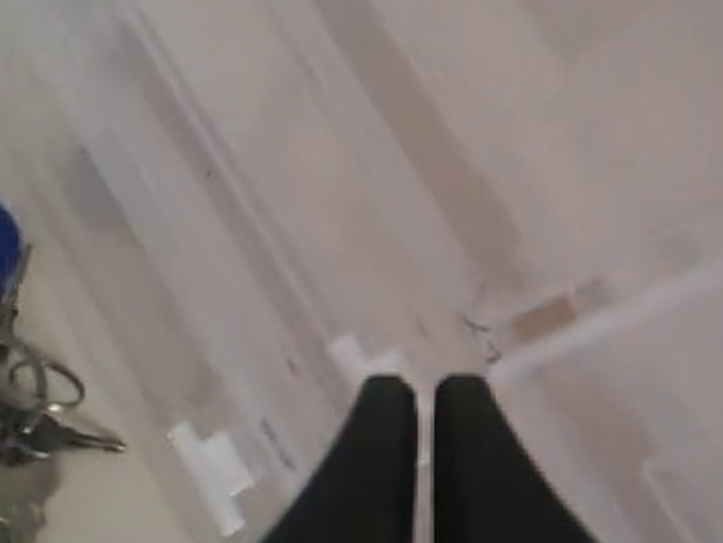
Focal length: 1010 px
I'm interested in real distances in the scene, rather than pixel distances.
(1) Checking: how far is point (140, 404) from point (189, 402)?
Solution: 0.013 m
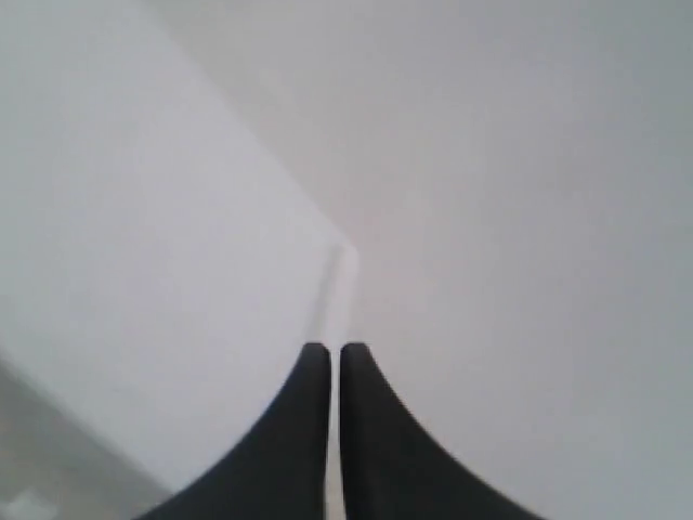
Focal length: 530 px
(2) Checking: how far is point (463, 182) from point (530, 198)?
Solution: 0.061 m
